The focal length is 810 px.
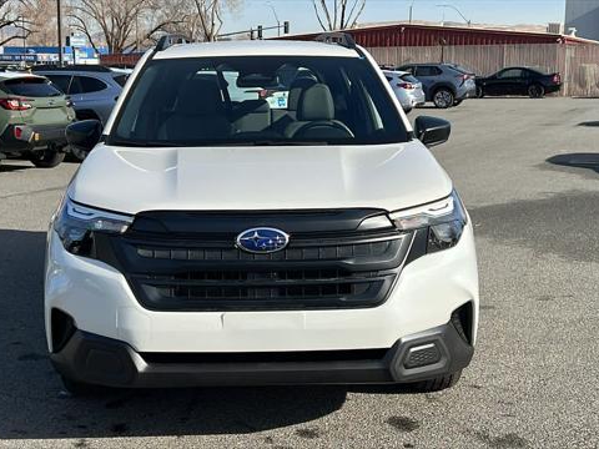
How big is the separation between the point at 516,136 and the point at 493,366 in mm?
15135

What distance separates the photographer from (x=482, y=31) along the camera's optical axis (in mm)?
48712

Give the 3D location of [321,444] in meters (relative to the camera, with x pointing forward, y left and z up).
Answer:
(3.60, -0.10, -0.98)

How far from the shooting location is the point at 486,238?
791 centimetres

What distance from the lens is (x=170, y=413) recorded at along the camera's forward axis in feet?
12.8

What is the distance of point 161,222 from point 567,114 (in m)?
24.9

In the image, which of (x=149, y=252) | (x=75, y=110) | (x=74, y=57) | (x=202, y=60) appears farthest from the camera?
(x=74, y=57)

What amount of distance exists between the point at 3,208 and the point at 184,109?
563cm

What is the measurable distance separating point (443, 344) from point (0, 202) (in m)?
7.93

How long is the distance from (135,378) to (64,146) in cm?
1097

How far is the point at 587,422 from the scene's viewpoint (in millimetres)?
3840

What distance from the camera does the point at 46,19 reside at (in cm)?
5680

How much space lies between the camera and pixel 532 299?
586cm

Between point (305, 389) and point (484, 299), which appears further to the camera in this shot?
point (484, 299)

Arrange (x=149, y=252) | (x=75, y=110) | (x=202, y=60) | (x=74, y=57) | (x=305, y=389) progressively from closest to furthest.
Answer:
(x=149, y=252) < (x=305, y=389) < (x=202, y=60) < (x=75, y=110) < (x=74, y=57)

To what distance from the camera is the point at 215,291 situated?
3.26m

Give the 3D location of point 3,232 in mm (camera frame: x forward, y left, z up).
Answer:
(8086, 2995, -82)

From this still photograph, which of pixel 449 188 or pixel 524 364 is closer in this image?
pixel 449 188

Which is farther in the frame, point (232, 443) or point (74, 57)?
point (74, 57)

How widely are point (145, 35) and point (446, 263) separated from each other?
70.6 meters

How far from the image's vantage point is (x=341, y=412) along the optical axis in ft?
13.0

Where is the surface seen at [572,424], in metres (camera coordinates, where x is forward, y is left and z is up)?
(3.81, -1.26, -0.93)

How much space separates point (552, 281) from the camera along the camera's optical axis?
20.9ft
